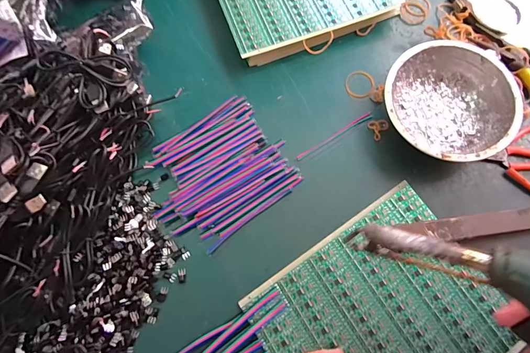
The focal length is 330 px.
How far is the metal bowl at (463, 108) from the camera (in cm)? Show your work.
Edges: (384, 102), (524, 102)
Real size ≈ 14.5 cm
Size in the image = 524 - 384 = 140 px
Distance = focal length * real size / size in the image = 330 * 14.5 / 140 = 34.2 cm
